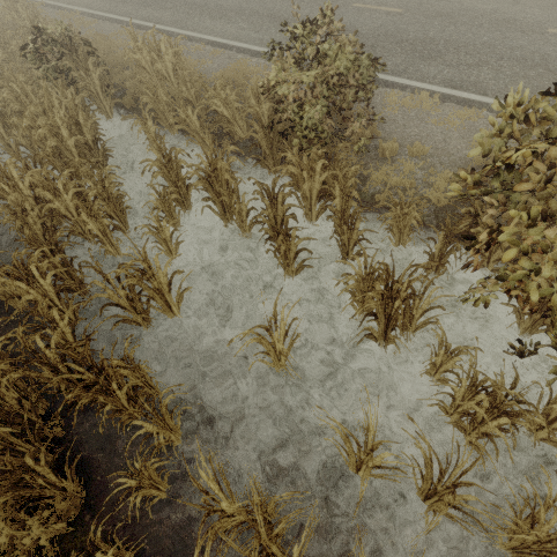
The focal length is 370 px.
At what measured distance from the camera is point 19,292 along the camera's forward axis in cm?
572

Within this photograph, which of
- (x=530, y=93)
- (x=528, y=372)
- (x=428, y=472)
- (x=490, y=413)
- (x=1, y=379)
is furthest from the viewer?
(x=530, y=93)

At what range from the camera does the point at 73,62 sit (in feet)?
29.2

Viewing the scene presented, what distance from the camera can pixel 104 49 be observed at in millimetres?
11621

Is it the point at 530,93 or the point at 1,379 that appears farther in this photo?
the point at 530,93

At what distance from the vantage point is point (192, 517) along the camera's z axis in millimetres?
4623

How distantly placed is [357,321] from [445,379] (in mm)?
1516

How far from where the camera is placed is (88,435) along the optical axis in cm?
531

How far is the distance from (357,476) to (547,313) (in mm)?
3177

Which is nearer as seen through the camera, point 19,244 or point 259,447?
point 259,447

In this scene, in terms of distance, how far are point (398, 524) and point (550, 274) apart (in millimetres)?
3178

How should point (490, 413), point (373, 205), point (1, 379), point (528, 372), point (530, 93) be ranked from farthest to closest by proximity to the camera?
point (530, 93), point (373, 205), point (528, 372), point (1, 379), point (490, 413)

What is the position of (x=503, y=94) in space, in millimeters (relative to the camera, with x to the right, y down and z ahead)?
(5024, -4126, 7808)

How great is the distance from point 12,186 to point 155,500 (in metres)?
5.77

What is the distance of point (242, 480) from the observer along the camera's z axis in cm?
480

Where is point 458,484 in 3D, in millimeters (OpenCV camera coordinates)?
(1494, 1692, 3179)

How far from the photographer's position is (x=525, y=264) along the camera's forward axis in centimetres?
364

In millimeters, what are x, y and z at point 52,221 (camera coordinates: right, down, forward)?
(-4515, -1174, 7454)

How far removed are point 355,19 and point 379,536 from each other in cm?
1282

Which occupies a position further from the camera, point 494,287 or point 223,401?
point 223,401

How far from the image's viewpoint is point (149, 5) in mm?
14163

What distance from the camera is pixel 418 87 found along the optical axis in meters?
8.47

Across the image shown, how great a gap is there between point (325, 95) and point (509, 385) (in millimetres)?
5458
